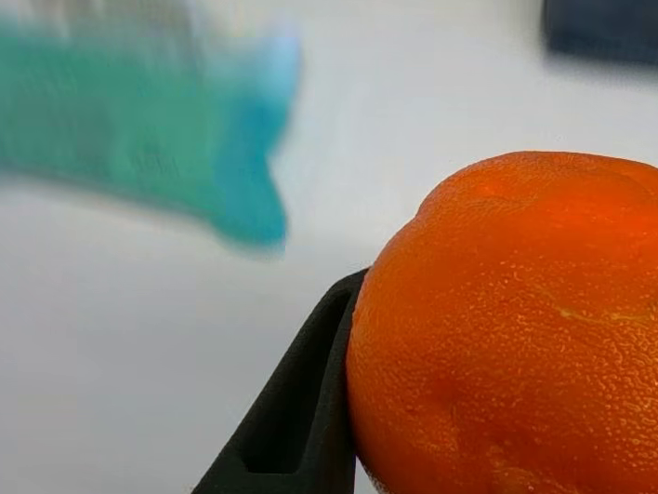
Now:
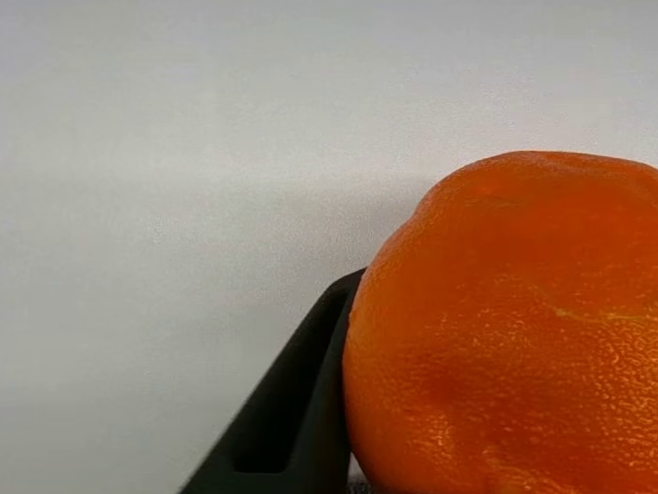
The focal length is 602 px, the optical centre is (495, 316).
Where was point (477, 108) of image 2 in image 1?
out of view
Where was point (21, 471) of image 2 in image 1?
out of view
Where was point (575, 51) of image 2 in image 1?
out of view
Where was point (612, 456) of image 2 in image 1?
moved
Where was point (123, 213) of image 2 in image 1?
out of view
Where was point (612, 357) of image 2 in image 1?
moved
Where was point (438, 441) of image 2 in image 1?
moved
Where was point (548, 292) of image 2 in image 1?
moved
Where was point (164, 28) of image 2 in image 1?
out of view
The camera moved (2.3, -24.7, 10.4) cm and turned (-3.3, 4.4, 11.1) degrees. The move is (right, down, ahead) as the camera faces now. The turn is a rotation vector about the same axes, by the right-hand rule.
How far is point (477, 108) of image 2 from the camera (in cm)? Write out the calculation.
Same point in image 1: out of view, so can't triangulate
Depth by eye: about 16.1 cm
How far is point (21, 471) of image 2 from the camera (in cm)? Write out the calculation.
Same point in image 1: out of view, so can't triangulate
Depth by eye: about 15.0 cm
